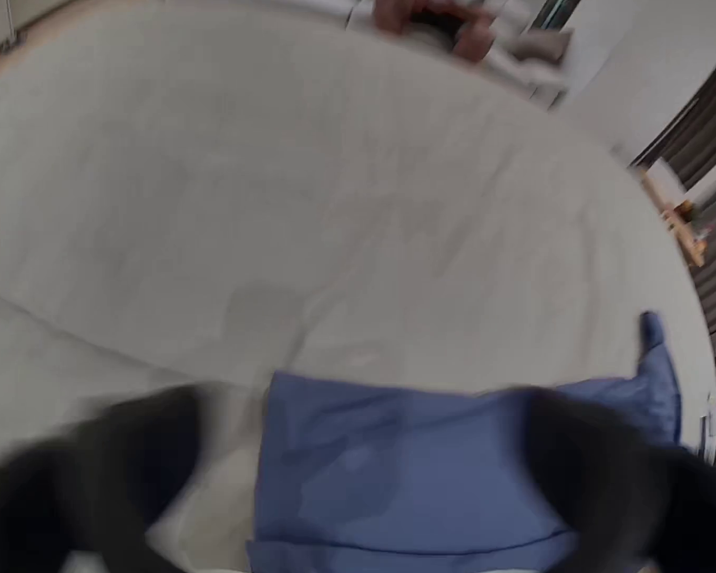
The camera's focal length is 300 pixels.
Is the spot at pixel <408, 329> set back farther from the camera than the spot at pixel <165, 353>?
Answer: yes
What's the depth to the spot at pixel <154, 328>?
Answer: roughly 17.9 cm
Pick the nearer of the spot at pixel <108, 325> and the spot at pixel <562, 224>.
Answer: the spot at pixel <108, 325>
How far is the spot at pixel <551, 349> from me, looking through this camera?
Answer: roughly 27.2 cm
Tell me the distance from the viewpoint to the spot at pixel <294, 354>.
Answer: roughly 20.3 cm
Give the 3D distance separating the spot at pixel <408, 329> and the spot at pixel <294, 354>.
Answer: roughly 9.2 cm
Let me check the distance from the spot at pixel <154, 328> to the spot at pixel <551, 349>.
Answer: roughly 36.0 cm
